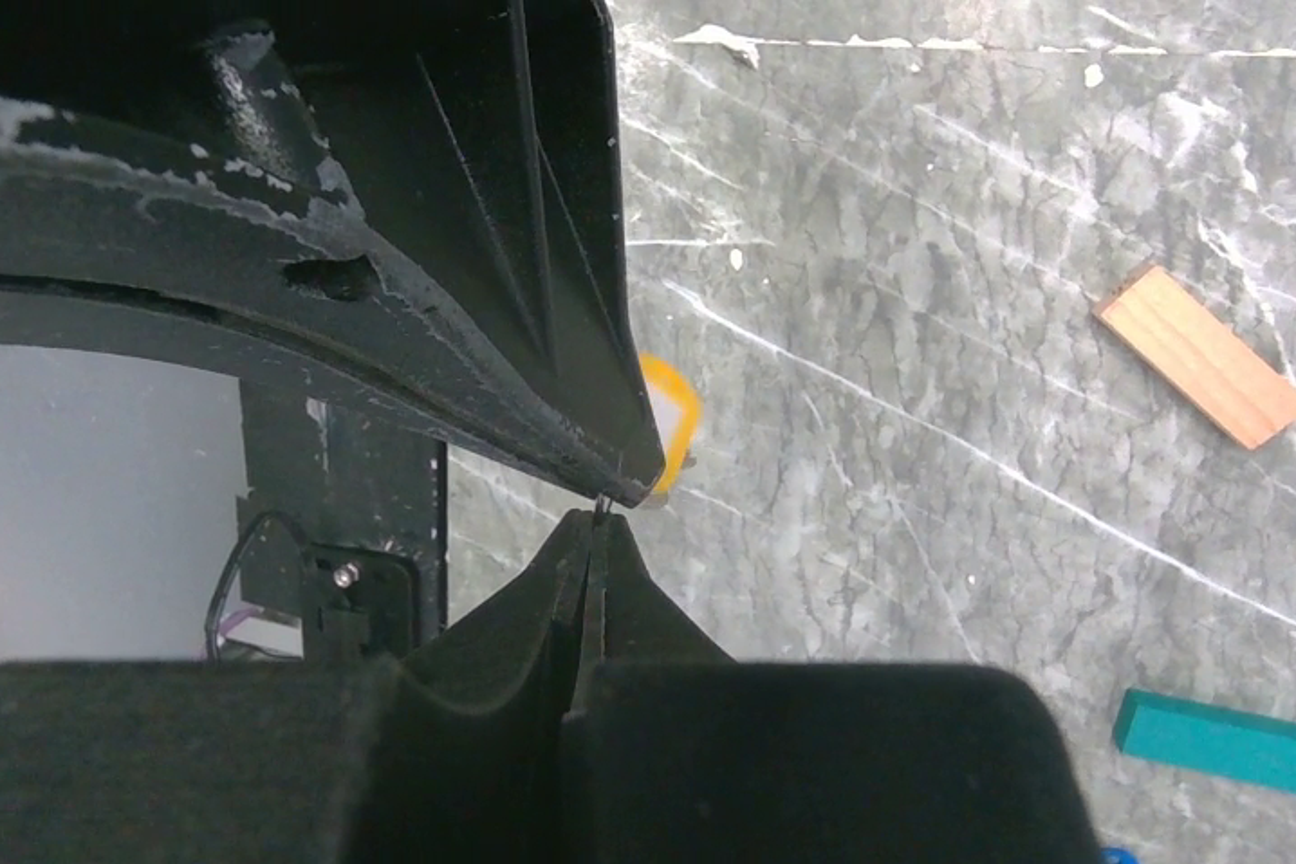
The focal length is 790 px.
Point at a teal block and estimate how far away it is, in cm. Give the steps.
Location: (1228, 744)
Edge pixels: (1224, 777), (1238, 712)
Apparent size = sqrt((1238 - 1224)^2 + (777 - 712)^2) = 66 px
Actual size: about 2.8 cm
Distance = focal length * actual size / apparent size = 790 * 2.8 / 66 = 33.5 cm
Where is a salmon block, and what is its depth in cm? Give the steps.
Location: (1204, 354)
Edge pixels: (1122, 286), (1283, 429)
Apparent size = sqrt((1283 - 1122)^2 + (429 - 286)^2) = 215 px
Actual size: about 7.7 cm
Distance = focal length * actual size / apparent size = 790 * 7.7 / 215 = 28.3 cm
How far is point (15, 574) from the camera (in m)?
0.51
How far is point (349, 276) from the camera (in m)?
0.07
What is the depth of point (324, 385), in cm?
9.6
